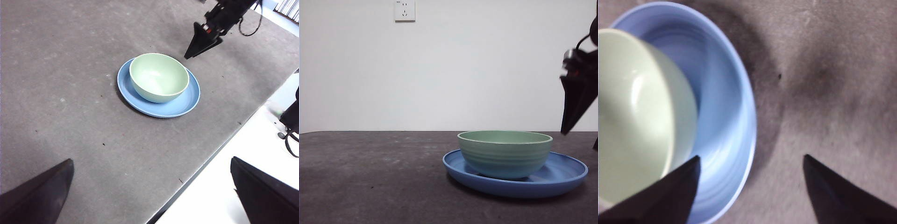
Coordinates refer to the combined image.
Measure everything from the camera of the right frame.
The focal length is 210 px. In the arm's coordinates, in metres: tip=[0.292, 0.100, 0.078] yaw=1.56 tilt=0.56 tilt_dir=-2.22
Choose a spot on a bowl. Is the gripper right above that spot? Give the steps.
Bowl: pixel (636, 117)
Going straight down, the gripper lands at: (781, 145)
Gap right in the picture: about -0.155 m
Gap up in the picture: about 0.016 m
Picture right, in the arm's axes = (cos(yaw), sin(yaw)) = (cos(1.56), sin(1.56)) = (0.011, 1.000)
Picture up, in the arm's axes = (-sin(yaw), cos(yaw)) = (-1.000, 0.011)
Move = gap right * picture right + gap up * picture up = -0.155 * (0.011, 1.000) + 0.016 * (-1.000, 0.011) = (-0.018, -0.155) m
New position = tip + move = (0.292, 0.100) + (-0.018, -0.155) = (0.274, -0.055) m
Length of the move = sqrt((-0.018)^2 + (-0.155)^2) = 0.156 m
Lined up (within 0.02 m)? 0.156 >= 0.02, so no
